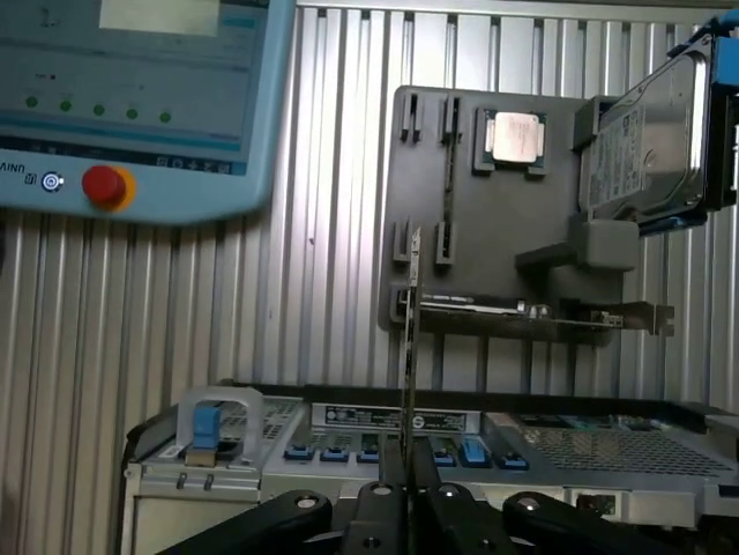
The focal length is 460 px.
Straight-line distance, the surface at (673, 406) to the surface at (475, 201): 24.2 cm.
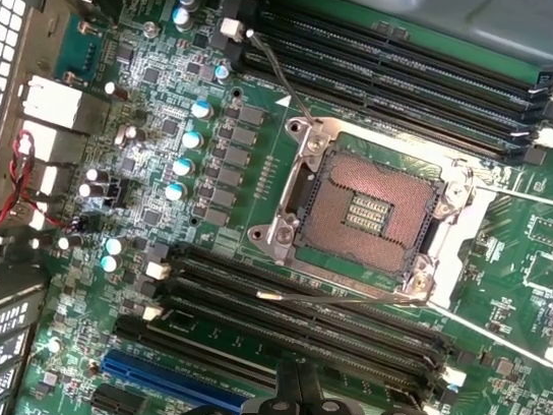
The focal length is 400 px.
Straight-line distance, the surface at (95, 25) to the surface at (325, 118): 12.2 cm.
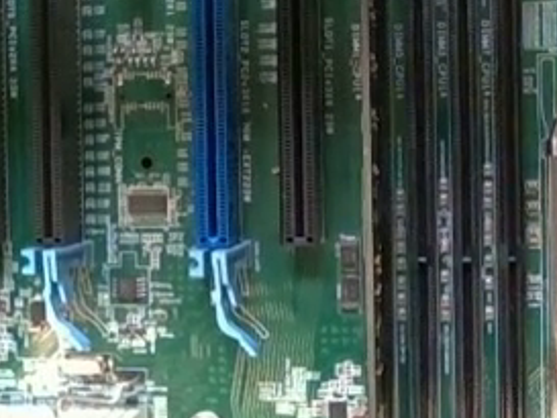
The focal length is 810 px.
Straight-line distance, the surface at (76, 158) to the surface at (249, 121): 4.5 cm.
